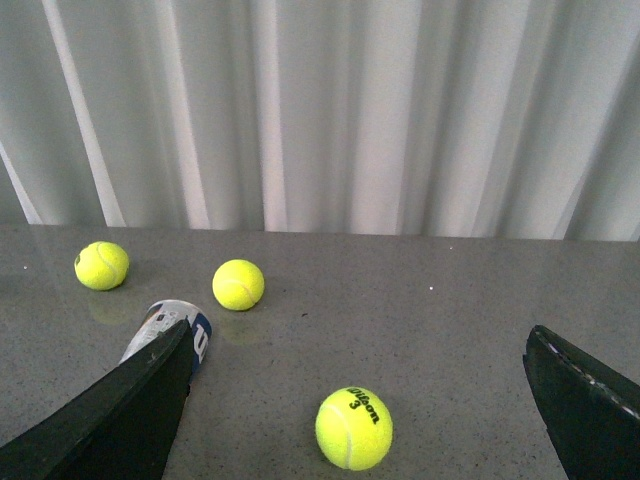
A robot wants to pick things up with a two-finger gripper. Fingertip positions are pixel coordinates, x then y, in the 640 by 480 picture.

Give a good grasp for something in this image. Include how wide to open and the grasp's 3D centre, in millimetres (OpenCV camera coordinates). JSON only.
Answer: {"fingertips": [[204, 287], [272, 287]], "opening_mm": 90, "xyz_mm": [-108, 56, 526]}

